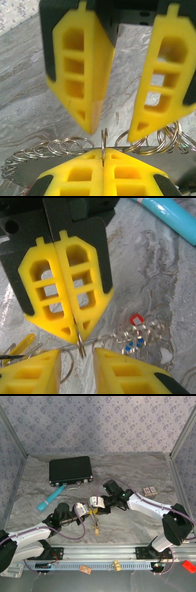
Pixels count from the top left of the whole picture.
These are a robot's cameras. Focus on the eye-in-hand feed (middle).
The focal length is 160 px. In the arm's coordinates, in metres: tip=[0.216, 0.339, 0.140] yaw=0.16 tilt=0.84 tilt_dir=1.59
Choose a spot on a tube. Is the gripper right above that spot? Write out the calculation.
Tube: at (173, 216)
Spot straight below the gripper: (64, 359)
Offset right in the image ≈ 0.195 m
Offset up in the image ≈ 0.237 m
Image right, in the arm's axes = (cos(yaw), sin(yaw)) = (cos(0.16), sin(0.16)) = (0.987, 0.159)
Image up, in the arm's axes = (-sin(yaw), cos(yaw)) = (-0.159, 0.987)
Move = offset right × image right + offset up × image up = 0.195 × (0.987, 0.159) + 0.237 × (-0.159, 0.987) = (0.155, 0.265) m
New position = tip + move = (0.216, 0.339) + (0.155, 0.265) = (0.371, 0.604) m
Distance to move = √(0.155² + 0.265²) = 0.307 m
Lined up (within 0.02 m)? 0.307 ≥ 0.02, so no
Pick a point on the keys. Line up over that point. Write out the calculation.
Keys: at (135, 319)
Spot straight below the gripper: (64, 359)
Offset right in the image ≈ 0.105 m
Offset up in the image ≈ 0.052 m
Image right, in the arm's axes = (cos(yaw), sin(yaw)) = (cos(0.16), sin(0.16)) = (0.987, 0.159)
Image up, in the arm's axes = (-sin(yaw), cos(yaw)) = (-0.159, 0.987)
Move = offset right × image right + offset up × image up = 0.105 × (0.987, 0.159) + 0.052 × (-0.159, 0.987) = (0.095, 0.068) m
New position = tip + move = (0.216, 0.339) + (0.095, 0.068) = (0.311, 0.407) m
Distance to move = √(0.095² + 0.068²) = 0.117 m
Already lined up (within 0.02 m)? 0.117 ≥ 0.02, so no
